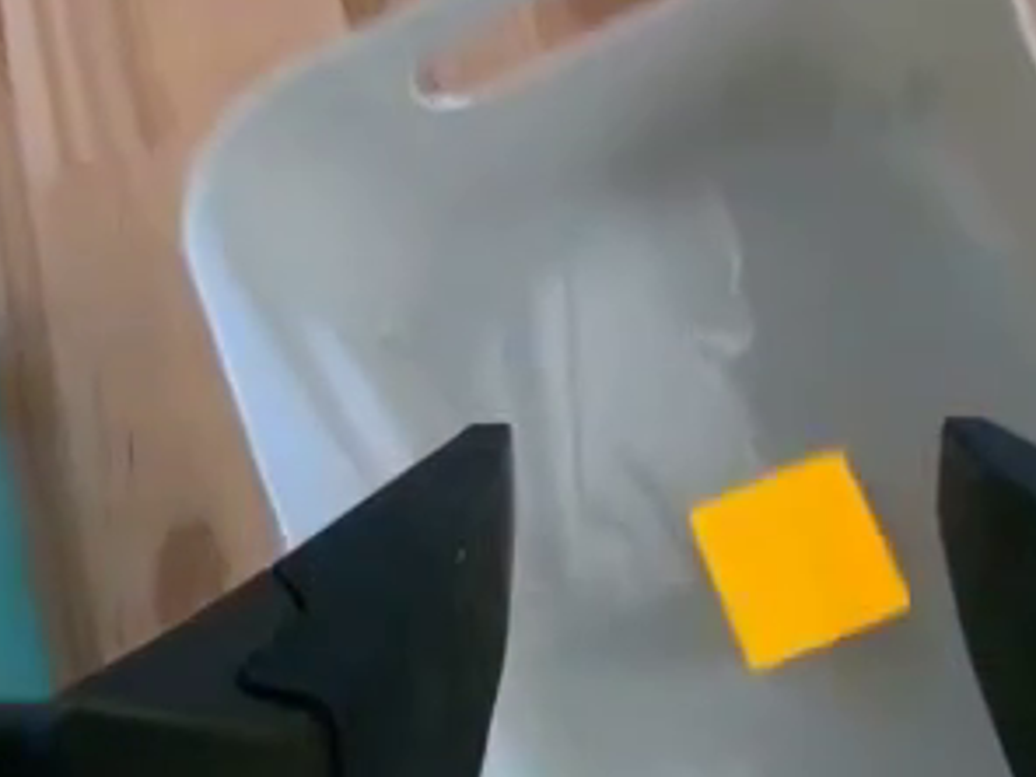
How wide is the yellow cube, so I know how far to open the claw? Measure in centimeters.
3.1cm

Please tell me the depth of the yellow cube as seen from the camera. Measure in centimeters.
20.3cm

